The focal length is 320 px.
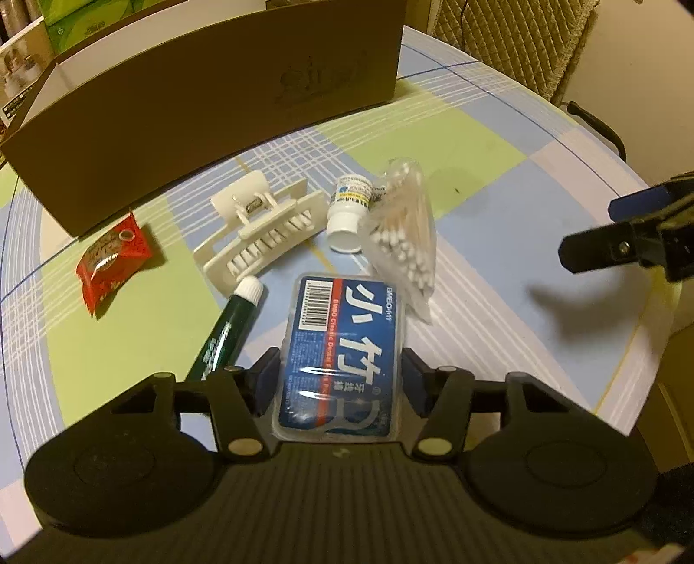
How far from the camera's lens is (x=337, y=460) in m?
0.057

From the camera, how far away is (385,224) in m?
0.164

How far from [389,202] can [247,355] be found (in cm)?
11.7

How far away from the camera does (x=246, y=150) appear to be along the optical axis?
25.7cm

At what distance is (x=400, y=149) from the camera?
0.840 feet

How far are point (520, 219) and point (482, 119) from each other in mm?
136

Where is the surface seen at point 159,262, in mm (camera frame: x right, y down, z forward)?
(-128, -10, 203)

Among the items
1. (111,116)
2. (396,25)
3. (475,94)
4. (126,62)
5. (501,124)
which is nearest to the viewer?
(126,62)

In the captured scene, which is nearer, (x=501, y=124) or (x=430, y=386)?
(x=430, y=386)

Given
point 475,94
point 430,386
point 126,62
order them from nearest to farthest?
point 430,386 < point 126,62 < point 475,94

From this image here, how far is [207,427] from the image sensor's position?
149 mm

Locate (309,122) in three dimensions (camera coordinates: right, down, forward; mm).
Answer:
(-28, -138, 268)

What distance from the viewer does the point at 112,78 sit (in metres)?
0.137

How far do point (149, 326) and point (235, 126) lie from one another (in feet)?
0.538

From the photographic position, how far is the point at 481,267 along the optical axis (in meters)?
0.198

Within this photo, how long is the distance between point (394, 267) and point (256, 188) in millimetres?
88

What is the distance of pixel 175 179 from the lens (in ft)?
0.795

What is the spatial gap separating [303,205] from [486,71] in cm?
37.0

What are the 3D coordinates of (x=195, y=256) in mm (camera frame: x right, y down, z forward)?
(-84, -11, 173)

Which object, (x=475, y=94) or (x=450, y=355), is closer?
(x=450, y=355)

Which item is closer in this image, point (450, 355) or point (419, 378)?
point (419, 378)

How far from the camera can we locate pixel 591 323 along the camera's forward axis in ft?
0.574

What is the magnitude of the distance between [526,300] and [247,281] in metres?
0.174
